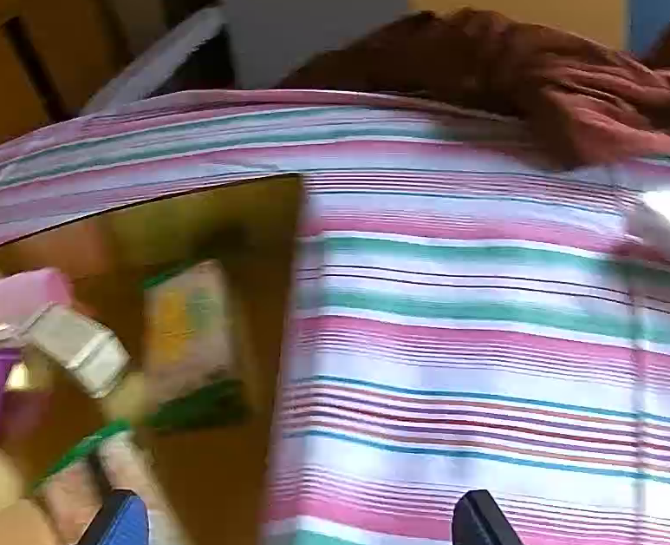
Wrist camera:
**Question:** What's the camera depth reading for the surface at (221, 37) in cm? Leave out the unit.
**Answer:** 101.9

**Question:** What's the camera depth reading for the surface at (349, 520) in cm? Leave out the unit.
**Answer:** 20.6

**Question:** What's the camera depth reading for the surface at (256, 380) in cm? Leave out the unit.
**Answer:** 27.4

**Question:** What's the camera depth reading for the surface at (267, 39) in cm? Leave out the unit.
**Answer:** 98.7

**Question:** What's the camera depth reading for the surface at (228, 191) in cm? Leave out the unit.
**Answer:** 31.8

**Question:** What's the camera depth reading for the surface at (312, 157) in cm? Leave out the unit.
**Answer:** 41.7

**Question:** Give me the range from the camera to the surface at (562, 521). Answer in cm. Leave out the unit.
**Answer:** 18.6

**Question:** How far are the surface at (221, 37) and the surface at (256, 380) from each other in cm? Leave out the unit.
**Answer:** 94.4

